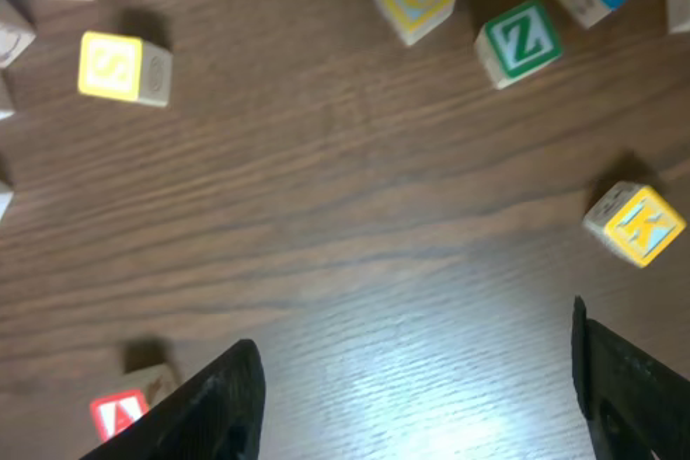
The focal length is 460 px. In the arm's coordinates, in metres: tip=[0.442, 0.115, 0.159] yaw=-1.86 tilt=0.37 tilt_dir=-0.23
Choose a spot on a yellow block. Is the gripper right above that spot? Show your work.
Yellow block: at (111, 52)
Going straight down, the gripper lands at: (413, 251)
Gap right in the picture ≈ -0.148 m
Gap up in the picture ≈ 0.103 m
Picture right, in the arm's axes = (cos(yaw), sin(yaw)) = (cos(-1.86), sin(-1.86)) = (-0.285, -0.958)
Picture up, in the arm's axes = (-sin(yaw), cos(yaw)) = (0.958, -0.285)
Move = gap right · picture right + gap up · picture up = -0.148 · (-0.285, -0.958) + 0.103 · (0.958, -0.285) = (0.141, 0.112) m
Target = tip + move = (0.442, 0.115) + (0.141, 0.112) = (0.583, 0.227) m
Length of the move = √(0.141² + 0.112²) = 0.180 m
Lined up (within 0.02 m)? 0.180 ≥ 0.02, so no
